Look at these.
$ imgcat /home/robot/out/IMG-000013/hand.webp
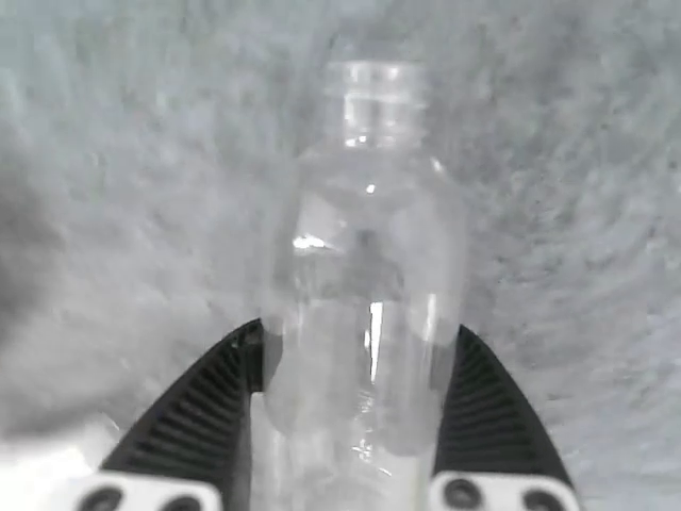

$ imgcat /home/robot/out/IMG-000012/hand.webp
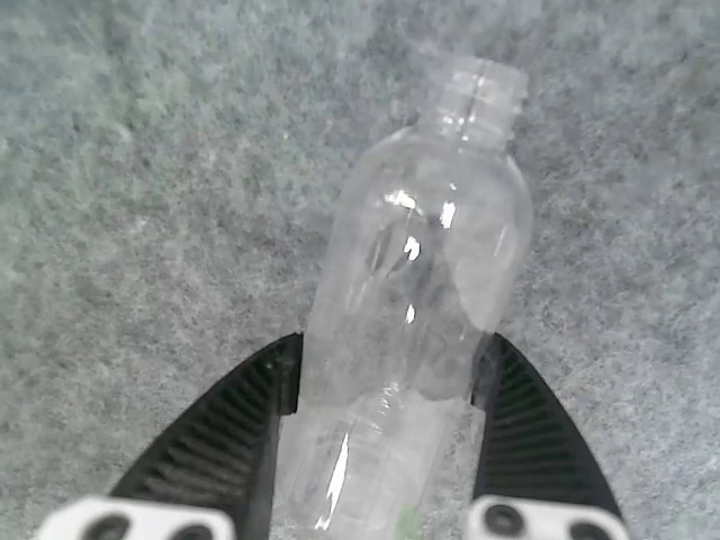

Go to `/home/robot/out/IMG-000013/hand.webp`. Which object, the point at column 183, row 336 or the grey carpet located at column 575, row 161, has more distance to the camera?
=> The point at column 183, row 336
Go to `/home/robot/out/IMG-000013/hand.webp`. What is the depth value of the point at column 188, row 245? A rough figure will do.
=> Around 13 cm
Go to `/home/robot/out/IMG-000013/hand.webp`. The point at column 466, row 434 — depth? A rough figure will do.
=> Around 9 cm
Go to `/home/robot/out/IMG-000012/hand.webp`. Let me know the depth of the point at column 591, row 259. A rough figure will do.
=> Around 14 cm
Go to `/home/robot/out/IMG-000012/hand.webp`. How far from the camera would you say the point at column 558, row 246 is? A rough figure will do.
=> Around 14 cm
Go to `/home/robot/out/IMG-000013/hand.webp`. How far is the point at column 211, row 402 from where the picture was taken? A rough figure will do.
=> Around 10 cm
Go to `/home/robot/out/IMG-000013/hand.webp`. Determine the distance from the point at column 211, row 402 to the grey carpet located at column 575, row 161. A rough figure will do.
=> Around 10 cm
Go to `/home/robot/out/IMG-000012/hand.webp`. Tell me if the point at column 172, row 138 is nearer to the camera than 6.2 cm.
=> No
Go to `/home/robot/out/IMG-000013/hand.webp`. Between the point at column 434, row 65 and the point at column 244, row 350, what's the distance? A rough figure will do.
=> Around 8 cm
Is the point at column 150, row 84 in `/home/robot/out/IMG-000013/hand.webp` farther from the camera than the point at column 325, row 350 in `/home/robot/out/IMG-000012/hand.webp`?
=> No
